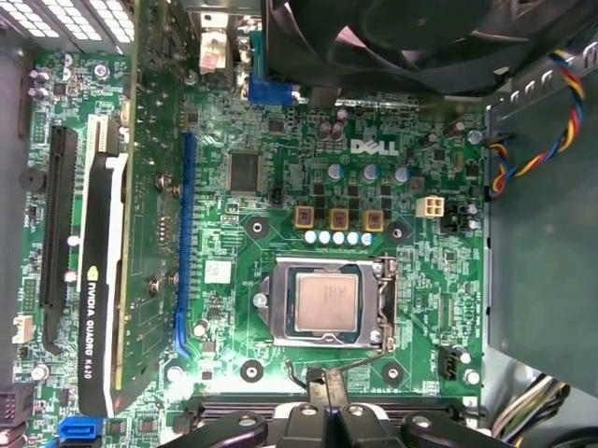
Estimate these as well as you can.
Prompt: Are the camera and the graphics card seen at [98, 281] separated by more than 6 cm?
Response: Yes

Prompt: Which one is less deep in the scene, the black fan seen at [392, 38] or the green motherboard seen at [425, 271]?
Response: black fan

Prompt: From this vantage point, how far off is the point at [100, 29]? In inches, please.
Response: 6.7

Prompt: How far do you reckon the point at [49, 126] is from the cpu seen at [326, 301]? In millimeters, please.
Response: 169

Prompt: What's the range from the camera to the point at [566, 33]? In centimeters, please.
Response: 11.0

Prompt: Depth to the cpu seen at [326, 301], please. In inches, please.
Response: 7.5

